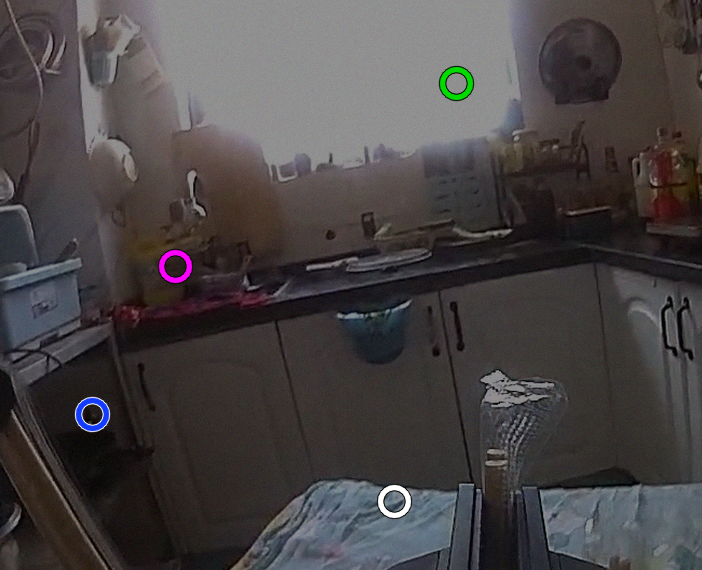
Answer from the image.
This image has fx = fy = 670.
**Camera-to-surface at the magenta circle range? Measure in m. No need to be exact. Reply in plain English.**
Its depth is about 2.1 metres.

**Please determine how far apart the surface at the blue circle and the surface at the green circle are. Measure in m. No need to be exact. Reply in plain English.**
About 1.5 metres.

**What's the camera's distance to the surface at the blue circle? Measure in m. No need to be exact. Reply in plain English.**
The depth is 1.7 metres.

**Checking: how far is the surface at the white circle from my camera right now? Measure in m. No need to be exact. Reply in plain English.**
Somewhere near 0.8 metres.

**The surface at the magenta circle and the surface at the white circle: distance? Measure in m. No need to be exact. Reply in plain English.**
About 1.5 metres, straight-line.

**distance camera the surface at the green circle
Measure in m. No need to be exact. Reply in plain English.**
I'd estimate 2.2 metres.

